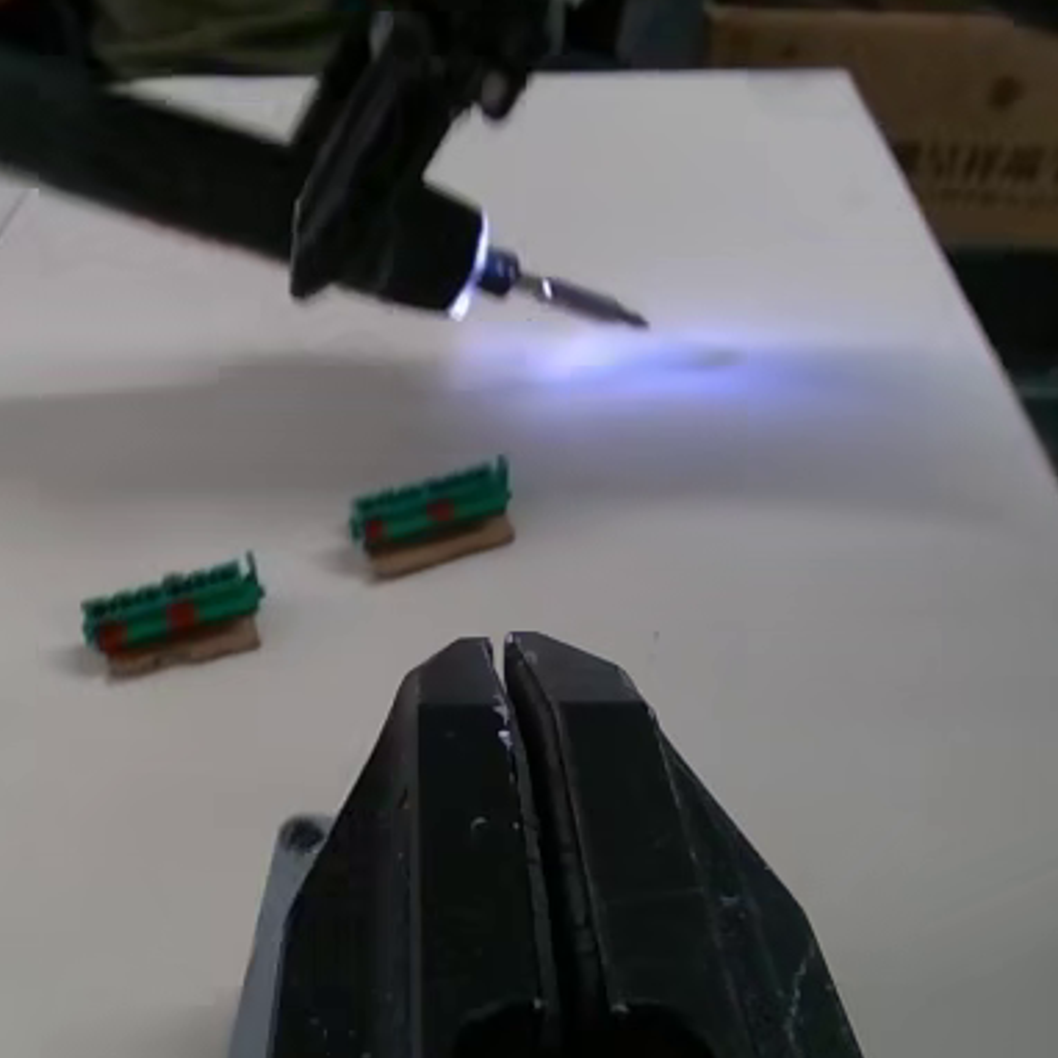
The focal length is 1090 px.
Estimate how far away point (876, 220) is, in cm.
45.9
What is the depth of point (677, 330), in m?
0.401
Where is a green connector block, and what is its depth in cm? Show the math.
Pixel: (422, 510)
Opposite edges: (350, 530), (507, 485)
Size in the image = √((507 − 350)² + (530 − 485)²) = 163 px
Actual size ≈ 4.8 cm
Depth = focal length × actual size / size in the image = 1090 × 4.8 / 163 = 32.1 cm
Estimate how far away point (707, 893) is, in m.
0.064
